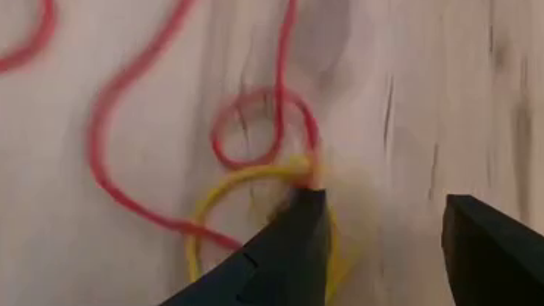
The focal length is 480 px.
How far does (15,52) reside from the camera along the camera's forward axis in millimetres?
133

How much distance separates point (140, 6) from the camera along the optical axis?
134 millimetres

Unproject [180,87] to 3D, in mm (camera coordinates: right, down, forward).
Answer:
(-23, -17, 126)

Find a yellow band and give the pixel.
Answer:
(252, 196)

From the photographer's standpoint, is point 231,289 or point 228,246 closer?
point 231,289

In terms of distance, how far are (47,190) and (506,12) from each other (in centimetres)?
12.6

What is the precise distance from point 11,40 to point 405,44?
104 mm

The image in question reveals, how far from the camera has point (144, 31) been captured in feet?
0.431

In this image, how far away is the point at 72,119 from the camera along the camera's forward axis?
0.126m

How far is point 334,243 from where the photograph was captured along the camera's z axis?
11.1 cm

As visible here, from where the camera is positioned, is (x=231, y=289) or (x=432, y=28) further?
(x=432, y=28)

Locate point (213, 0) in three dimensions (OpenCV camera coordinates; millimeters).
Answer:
(-15, -42, 132)

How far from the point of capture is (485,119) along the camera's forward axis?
0.377 ft

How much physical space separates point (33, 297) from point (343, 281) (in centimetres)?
6.8

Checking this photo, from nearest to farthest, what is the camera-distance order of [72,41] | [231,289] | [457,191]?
[231,289], [457,191], [72,41]

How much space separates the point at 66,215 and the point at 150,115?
0.030 m

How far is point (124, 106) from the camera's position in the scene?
125mm

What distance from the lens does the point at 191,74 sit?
0.126 m
